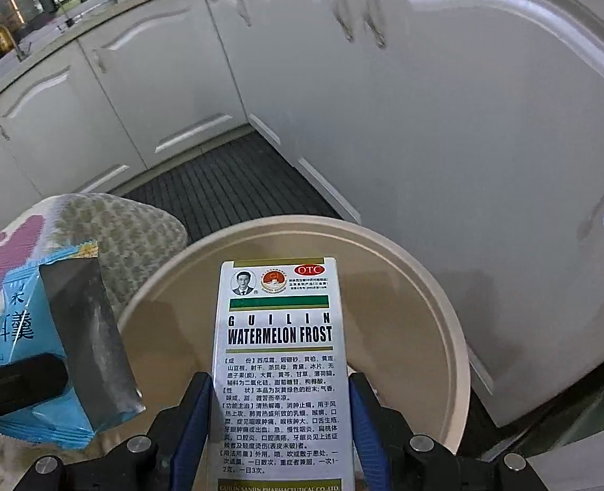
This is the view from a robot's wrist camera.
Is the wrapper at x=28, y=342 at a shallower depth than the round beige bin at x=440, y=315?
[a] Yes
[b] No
a
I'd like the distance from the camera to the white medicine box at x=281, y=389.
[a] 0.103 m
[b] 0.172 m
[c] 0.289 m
a
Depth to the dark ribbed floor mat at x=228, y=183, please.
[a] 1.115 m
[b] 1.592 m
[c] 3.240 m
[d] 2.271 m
a
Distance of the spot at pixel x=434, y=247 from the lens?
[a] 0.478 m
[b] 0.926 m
a
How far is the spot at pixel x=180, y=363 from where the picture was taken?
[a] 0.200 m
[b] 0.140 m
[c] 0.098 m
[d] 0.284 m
d
